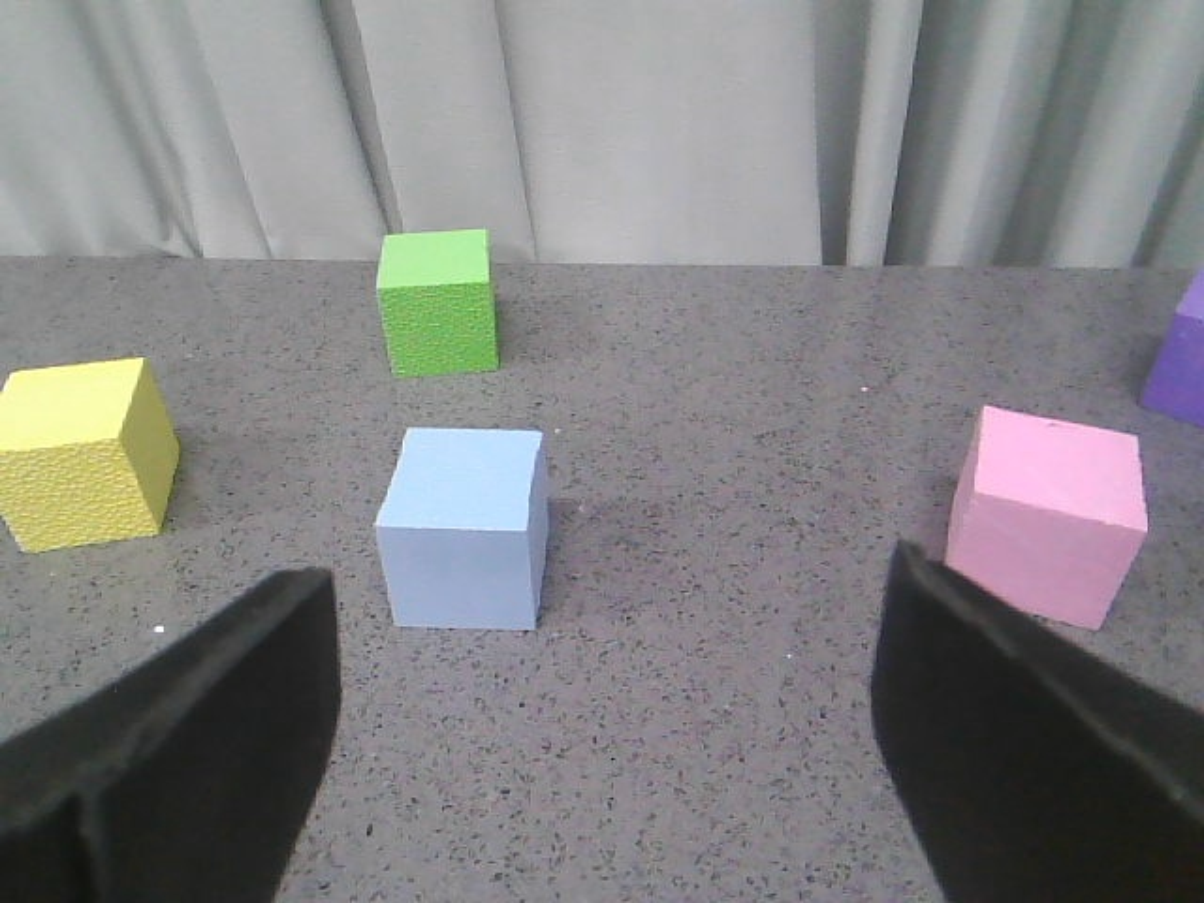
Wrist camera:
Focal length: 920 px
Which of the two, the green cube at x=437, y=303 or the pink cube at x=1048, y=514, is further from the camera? That would be the green cube.
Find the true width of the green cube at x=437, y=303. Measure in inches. 2.5 in or so.
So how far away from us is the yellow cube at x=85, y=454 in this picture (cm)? Roughly 40.2 cm.
